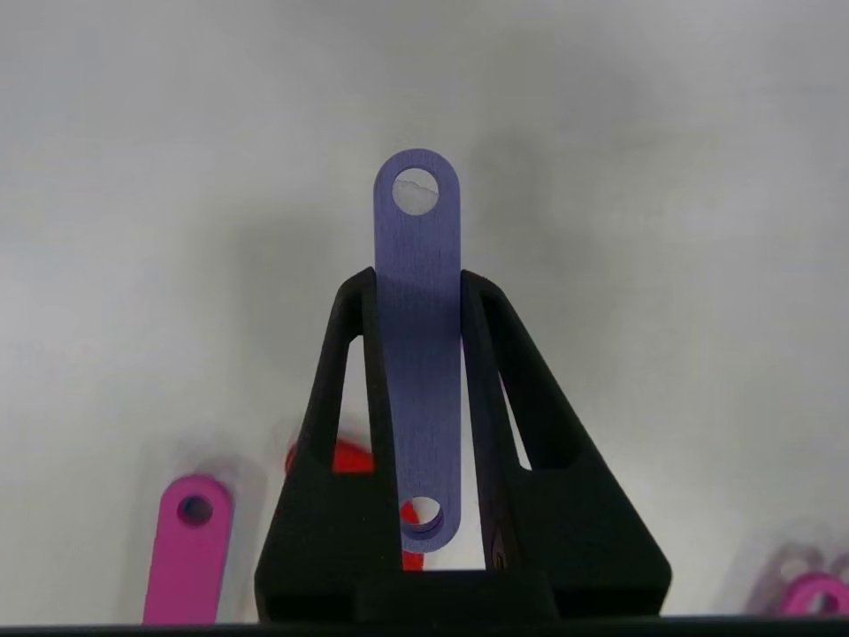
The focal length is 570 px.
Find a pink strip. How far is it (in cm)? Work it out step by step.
Pixel: (194, 518)
Endpoints: (154, 546), (226, 557)
Size in the image = √((226 - 154)² + (557 - 546)²) = 73 px
Actual size ≈ 2.0 cm
Depth = focal length × actual size / size in the image = 570 × 2.0 / 73 = 15.6 cm
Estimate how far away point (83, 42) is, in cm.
15.0
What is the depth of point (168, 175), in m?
0.155
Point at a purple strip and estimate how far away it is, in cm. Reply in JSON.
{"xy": [414, 240], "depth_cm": 12.4}
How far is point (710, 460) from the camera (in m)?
0.172
